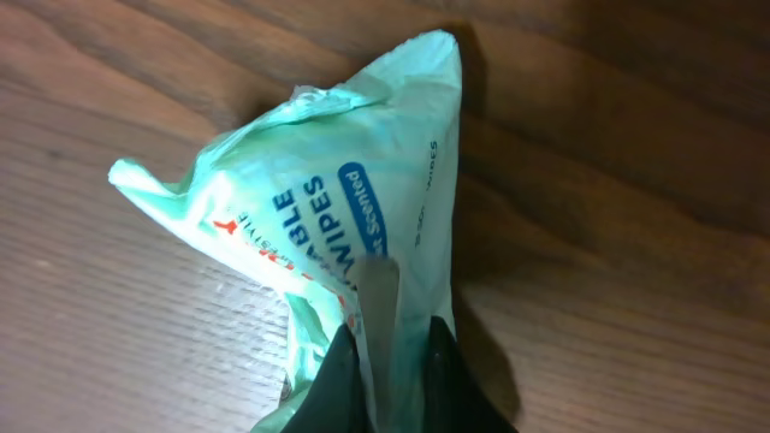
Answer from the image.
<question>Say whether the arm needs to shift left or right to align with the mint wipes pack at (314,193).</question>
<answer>Should be left.</answer>
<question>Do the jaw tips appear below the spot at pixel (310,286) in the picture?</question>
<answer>Yes.</answer>
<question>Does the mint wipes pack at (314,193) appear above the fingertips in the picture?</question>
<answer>Yes.</answer>
